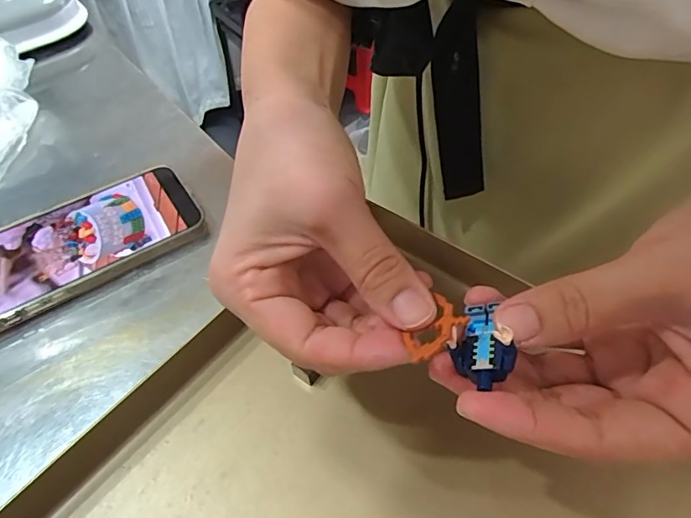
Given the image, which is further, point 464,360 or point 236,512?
point 236,512

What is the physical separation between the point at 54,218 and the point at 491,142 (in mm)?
319

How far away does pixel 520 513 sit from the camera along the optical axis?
21.2 centimetres

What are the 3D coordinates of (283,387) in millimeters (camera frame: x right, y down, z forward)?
(-34, 69, 254)

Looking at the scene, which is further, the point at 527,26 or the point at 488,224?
the point at 488,224

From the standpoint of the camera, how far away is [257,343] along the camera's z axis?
0.890ft

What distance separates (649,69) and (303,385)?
271mm

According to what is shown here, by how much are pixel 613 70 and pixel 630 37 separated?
0.139 m

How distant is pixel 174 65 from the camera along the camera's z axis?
53.56 inches

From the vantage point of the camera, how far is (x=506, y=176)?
1.255 feet

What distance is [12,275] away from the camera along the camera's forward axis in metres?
0.293

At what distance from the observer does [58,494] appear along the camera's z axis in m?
0.211

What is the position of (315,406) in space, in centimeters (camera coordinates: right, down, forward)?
(-1.6, 7.6, 24.6)

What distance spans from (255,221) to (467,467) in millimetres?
151

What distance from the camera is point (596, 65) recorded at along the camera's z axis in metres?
0.297

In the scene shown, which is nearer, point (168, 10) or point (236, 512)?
point (236, 512)

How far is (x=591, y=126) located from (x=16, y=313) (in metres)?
0.383

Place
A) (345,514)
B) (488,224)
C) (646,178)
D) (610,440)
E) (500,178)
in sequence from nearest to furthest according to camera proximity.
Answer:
(610,440) < (345,514) < (646,178) < (500,178) < (488,224)

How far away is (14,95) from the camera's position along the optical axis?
41.0 centimetres

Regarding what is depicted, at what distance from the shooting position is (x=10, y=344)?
0.280 m

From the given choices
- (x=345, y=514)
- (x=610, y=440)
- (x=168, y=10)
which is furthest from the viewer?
(x=168, y=10)

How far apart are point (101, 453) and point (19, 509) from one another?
3.6 centimetres

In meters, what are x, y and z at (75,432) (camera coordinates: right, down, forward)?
(-0.149, 0.096, 0.257)
